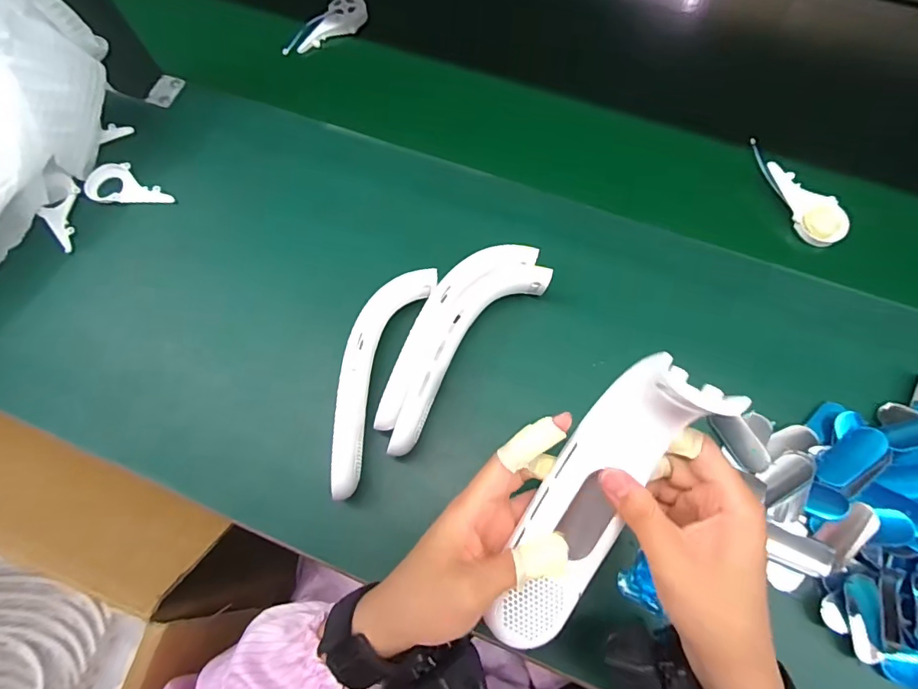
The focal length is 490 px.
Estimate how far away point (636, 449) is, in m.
0.248
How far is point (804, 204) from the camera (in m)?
0.473
